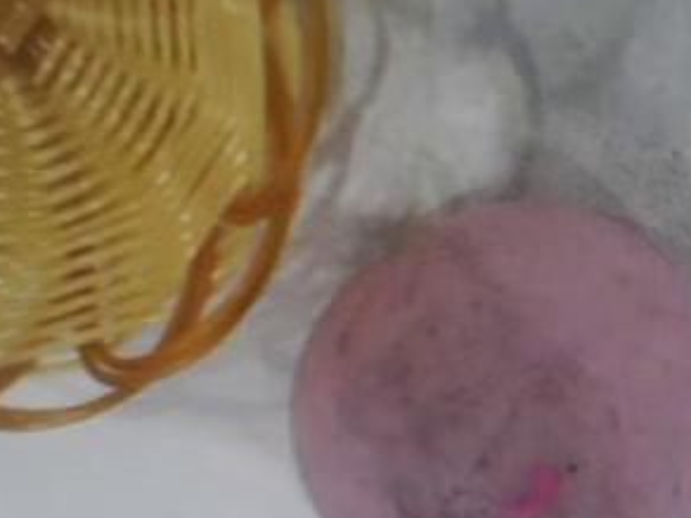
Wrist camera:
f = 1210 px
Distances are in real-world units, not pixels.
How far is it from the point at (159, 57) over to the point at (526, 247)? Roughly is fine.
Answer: About 6 cm apart.
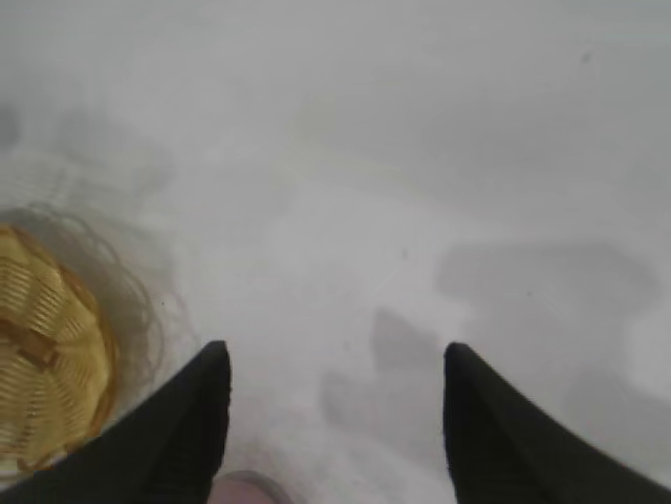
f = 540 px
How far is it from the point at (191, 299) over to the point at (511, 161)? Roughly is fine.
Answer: About 17 cm apart.
